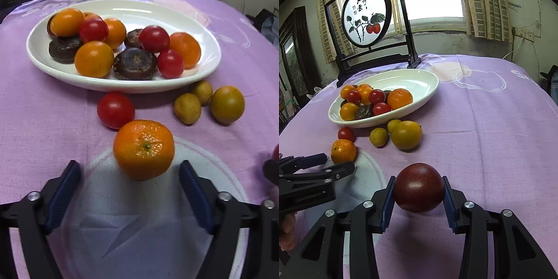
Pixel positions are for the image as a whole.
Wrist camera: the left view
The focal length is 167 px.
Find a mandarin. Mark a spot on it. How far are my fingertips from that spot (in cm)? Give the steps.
Where the fingertips would meet: at (128, 164), depth ≈ 13.1 cm
Mandarin: at (143, 150), depth ≈ 10.3 cm
Forward = object depth − fingertip depth = 10.3 − 13.1 = -2.8 cm
Right of the fingertips ≈ 1.0 cm
Down from the fingertips ≈ -1.6 cm
Total distance = √(forward² + right² + down²) = √((-2.8)² + 1.0² + (-1.6)²) = 3.4 cm
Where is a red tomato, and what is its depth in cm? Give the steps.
Location: (115, 110)
Opposite edges: (100, 120), (130, 100)
Apparent size = √((130 − 100)² + (120 − 100)²) = 36 px
Actual size ≈ 2.8 cm
Depth = focal length × actual size ÷ apparent size = 167 × 2.8 ÷ 36 = 13.0 cm
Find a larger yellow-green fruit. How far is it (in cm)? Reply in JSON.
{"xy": [226, 105], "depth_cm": 13.2}
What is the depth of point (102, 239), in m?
0.092
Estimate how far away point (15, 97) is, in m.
0.150
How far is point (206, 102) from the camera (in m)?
0.153
